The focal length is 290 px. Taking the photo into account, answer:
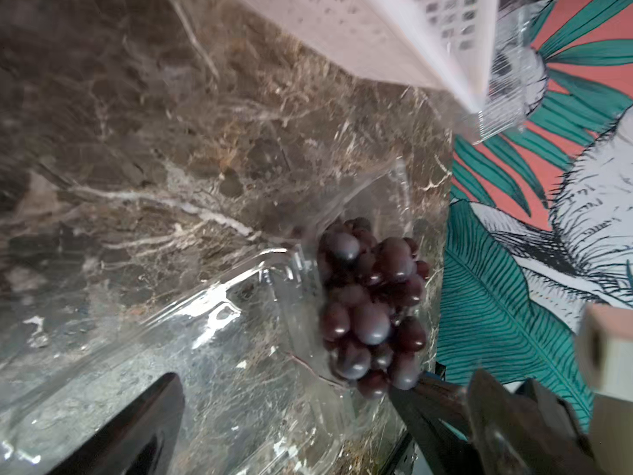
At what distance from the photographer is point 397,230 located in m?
0.379

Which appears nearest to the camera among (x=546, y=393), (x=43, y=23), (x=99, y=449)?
(x=99, y=449)

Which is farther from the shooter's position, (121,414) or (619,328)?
(619,328)

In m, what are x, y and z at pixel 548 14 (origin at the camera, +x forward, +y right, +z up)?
(0.504, 0.426, 0.383)

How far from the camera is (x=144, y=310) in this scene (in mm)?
147

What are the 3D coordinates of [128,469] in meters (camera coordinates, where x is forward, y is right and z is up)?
(0.076, -0.047, -0.054)

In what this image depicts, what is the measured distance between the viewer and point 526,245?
0.563 meters

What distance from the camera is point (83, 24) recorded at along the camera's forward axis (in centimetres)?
11.2

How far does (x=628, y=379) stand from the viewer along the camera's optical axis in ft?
0.362

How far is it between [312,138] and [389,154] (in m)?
0.143

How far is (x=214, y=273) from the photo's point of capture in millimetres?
175

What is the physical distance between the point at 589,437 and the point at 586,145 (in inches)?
21.35

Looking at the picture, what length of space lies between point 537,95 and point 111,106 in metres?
0.676

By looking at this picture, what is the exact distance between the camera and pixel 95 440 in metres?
0.071

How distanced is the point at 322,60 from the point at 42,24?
17.1 centimetres

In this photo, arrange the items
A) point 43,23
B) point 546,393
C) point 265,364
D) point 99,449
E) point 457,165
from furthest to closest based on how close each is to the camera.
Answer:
point 457,165
point 265,364
point 546,393
point 43,23
point 99,449

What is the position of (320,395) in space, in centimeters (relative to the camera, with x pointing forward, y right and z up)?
(28.3, 0.4, -13.8)

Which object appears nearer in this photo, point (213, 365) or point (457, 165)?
point (213, 365)

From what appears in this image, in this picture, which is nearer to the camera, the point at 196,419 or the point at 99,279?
the point at 99,279

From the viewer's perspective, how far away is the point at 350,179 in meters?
0.277

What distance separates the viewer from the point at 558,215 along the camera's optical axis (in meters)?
0.527

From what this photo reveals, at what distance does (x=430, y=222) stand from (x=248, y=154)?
0.385 m
